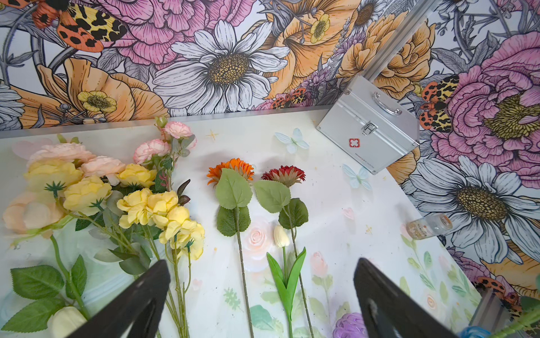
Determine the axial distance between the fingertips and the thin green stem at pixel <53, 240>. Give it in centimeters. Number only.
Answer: 14.1
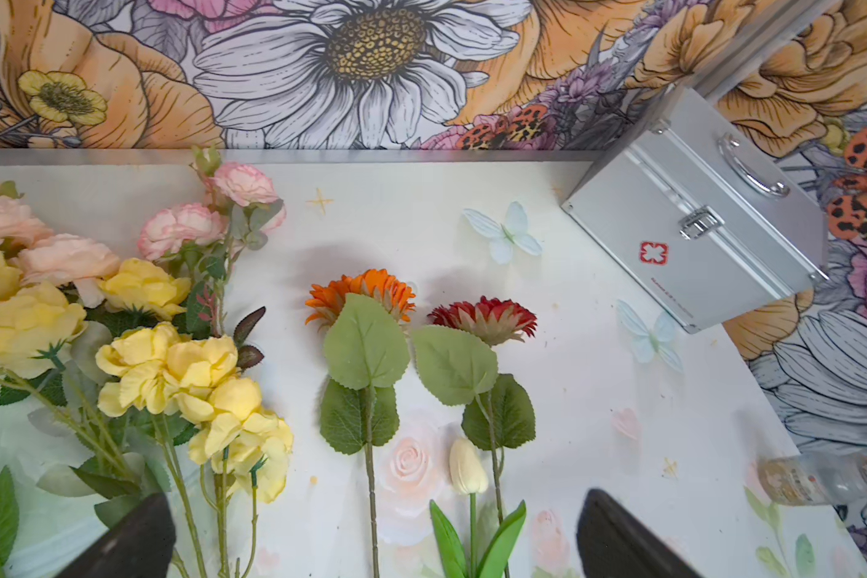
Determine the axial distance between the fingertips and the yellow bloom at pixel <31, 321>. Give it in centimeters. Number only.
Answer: 15.1
